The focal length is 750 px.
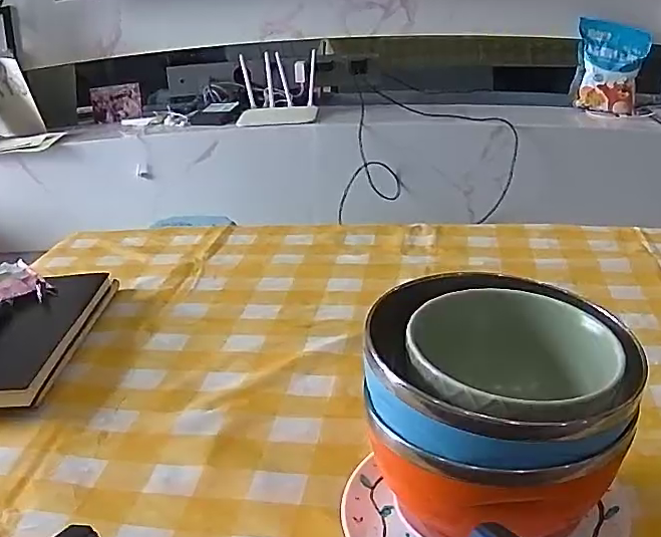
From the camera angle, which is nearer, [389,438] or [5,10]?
[389,438]

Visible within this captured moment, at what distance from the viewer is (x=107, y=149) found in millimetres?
1762

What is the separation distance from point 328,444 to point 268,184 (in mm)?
1365

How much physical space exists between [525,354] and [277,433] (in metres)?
0.169

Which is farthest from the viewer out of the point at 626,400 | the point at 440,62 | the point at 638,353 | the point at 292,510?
the point at 440,62

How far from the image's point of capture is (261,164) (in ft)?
5.682

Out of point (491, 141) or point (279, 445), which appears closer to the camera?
point (279, 445)

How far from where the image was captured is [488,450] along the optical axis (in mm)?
261

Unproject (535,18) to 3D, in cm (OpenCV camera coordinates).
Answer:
(51.2, -63.1, 175.6)

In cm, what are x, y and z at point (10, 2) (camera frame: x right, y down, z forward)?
(-87.4, -76.9, 187.3)

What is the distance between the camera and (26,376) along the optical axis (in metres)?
0.461

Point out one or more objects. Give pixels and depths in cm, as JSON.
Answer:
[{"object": "notebook", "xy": [7, 342], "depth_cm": 51.0}, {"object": "table", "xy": [238, 391], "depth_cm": 47.7}, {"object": "green bowl", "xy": [515, 350], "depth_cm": 32.9}]

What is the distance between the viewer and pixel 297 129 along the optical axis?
66.65 inches

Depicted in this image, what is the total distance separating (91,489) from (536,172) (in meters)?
1.449

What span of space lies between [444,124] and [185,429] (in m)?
1.328

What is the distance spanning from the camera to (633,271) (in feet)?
2.058

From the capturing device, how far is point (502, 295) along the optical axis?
33.6cm

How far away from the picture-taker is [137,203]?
1.798m
